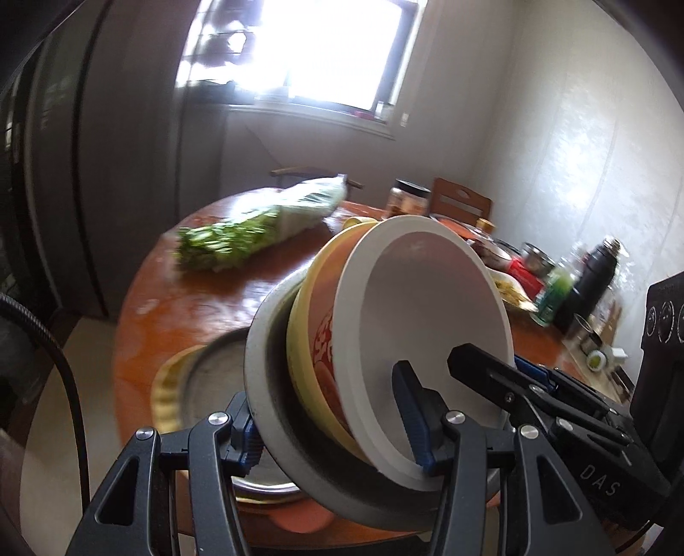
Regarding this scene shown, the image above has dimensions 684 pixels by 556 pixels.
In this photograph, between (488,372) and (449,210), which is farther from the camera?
(449,210)

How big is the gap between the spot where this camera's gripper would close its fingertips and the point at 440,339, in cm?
5.7

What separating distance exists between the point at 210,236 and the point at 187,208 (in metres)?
0.76

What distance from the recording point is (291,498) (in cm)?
13.9

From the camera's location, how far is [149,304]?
10.71 inches

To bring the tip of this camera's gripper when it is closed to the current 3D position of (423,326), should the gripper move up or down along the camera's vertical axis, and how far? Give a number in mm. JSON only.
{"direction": "up", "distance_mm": 21}

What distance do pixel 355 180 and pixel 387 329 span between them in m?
1.44

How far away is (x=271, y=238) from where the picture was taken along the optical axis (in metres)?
0.41

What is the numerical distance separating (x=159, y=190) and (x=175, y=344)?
2.343 feet

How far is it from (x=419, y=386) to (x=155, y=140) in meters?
0.92

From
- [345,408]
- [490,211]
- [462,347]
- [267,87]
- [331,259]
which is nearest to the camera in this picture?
[345,408]

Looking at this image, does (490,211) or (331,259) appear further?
(490,211)

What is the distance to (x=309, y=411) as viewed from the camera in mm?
82

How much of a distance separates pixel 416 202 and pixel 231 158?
1085mm

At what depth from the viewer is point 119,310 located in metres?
0.94

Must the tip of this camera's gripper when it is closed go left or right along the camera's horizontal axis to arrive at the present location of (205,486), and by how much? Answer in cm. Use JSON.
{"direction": "left", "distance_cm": 3.3}

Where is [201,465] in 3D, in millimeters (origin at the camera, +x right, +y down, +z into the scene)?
(-37, 45, 53)

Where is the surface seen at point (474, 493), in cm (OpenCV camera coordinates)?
(3.4, 4.9, 4.6)

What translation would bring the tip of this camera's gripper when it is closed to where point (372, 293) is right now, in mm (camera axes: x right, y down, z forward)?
(15, -37, -11)

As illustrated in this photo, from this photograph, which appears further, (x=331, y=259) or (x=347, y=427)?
(x=331, y=259)

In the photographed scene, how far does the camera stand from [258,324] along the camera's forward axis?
0.321 ft

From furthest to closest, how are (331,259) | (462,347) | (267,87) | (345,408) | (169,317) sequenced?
1. (267,87)
2. (169,317)
3. (462,347)
4. (331,259)
5. (345,408)

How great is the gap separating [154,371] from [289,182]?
1.29 m

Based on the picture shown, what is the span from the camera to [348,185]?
139.4 centimetres

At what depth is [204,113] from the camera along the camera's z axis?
0.74 m

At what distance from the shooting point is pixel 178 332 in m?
0.26

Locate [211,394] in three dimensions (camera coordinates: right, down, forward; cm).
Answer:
(-10.2, 7.6, 18.2)
